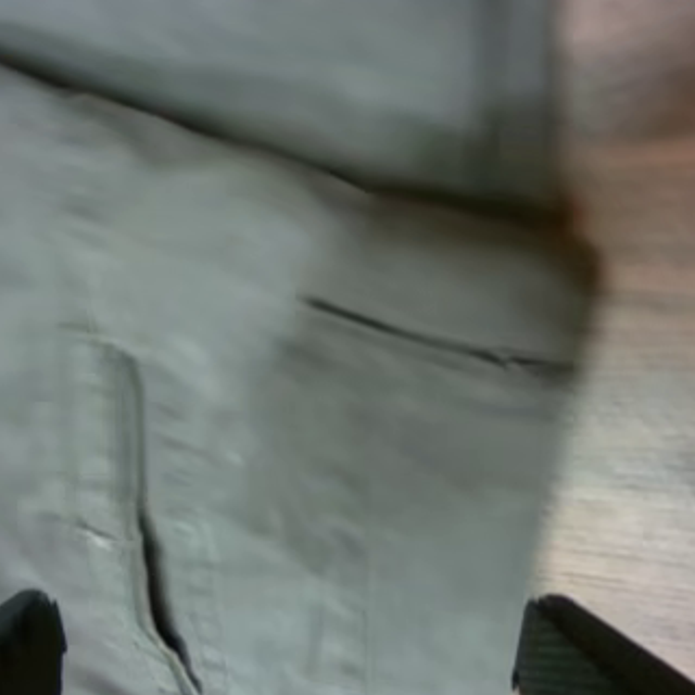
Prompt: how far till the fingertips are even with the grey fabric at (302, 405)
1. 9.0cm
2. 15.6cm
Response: 1

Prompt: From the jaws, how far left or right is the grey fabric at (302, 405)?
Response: Right by 0.3cm

